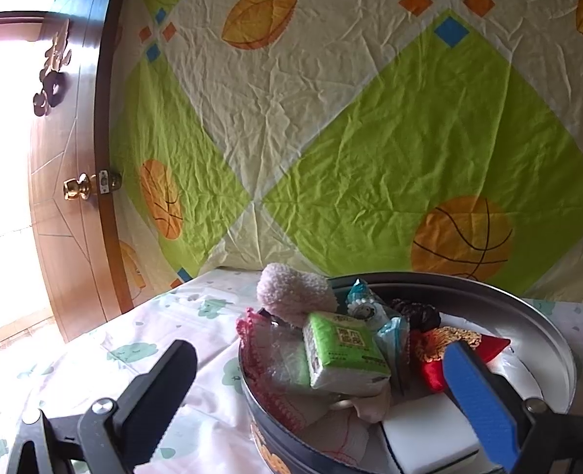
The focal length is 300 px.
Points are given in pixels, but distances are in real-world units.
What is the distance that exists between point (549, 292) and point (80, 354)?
0.67 m

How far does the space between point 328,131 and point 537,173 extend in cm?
29.2

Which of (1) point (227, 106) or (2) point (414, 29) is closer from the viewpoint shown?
(2) point (414, 29)

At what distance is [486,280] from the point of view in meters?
0.37

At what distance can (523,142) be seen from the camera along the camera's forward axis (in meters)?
0.28

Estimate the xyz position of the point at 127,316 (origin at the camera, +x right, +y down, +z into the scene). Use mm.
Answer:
(-252, 115, 392)

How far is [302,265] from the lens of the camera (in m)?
0.49

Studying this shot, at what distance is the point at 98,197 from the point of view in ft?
1.97

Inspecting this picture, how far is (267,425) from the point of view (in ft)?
0.44

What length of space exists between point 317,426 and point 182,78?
0.58 m

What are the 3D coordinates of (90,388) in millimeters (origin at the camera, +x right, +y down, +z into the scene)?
(-217, 152, 231)

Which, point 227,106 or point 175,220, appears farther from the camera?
point 175,220

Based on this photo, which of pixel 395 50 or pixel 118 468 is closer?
pixel 118 468

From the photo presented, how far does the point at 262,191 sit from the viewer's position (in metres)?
0.47

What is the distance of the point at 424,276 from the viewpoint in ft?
1.04

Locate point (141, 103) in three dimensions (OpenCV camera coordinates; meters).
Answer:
(-0.333, -0.296, 0.549)

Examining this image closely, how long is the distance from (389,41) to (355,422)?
1.417ft

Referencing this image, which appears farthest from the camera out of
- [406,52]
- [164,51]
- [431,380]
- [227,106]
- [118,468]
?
[164,51]

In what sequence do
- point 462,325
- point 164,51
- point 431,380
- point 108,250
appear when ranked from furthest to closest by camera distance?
1. point 108,250
2. point 164,51
3. point 462,325
4. point 431,380

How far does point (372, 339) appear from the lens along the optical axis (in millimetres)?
204

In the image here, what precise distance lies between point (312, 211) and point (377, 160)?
12.3 cm

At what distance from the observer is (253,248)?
20.41 inches

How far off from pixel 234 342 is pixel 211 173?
30.4cm
